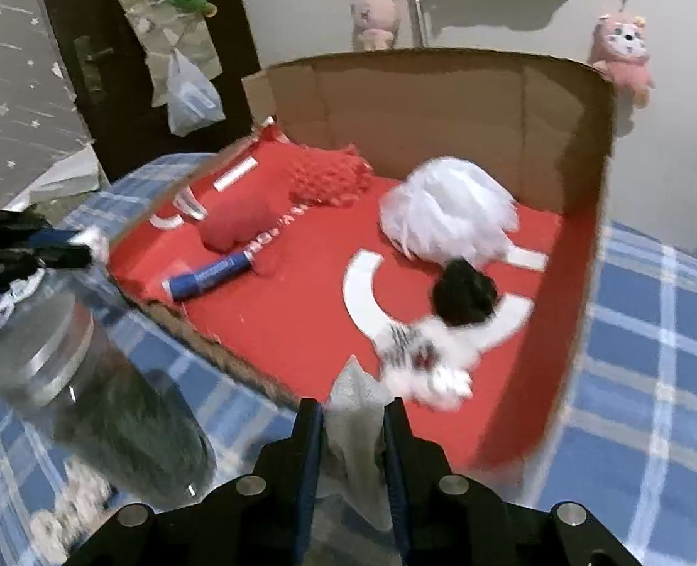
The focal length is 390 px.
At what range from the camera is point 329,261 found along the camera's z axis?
310mm

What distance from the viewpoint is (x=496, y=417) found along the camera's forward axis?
18.4cm

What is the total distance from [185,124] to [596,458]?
145.6 centimetres

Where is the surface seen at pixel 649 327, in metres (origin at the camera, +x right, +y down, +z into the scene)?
(0.204, 0.026, 0.204)

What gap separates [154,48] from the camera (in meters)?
1.066

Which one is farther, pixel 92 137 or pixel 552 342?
pixel 92 137

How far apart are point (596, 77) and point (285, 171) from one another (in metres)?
0.323

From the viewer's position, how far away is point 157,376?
255 mm

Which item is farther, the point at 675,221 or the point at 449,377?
the point at 675,221

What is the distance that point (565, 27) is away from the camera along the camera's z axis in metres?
0.780

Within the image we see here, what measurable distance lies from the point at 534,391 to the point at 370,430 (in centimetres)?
12.3

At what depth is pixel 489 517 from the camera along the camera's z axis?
0.062 metres

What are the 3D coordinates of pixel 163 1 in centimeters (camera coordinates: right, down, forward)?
(-65.7, -103.0, 100.4)

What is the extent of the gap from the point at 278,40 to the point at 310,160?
54.91 inches

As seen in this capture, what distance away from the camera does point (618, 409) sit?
17.0 centimetres

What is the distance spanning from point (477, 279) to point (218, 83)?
5.083 ft

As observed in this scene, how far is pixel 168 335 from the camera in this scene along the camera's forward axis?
28.5 cm

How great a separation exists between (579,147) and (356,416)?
28.0 cm

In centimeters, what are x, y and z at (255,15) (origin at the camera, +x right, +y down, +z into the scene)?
(-39.2, -115.5, 134.0)

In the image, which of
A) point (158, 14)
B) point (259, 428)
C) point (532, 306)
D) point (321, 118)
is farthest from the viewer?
point (158, 14)

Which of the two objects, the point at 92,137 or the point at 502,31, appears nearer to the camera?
the point at 502,31

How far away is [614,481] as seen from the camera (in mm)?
142

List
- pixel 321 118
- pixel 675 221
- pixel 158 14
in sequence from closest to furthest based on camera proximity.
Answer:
1. pixel 321 118
2. pixel 675 221
3. pixel 158 14
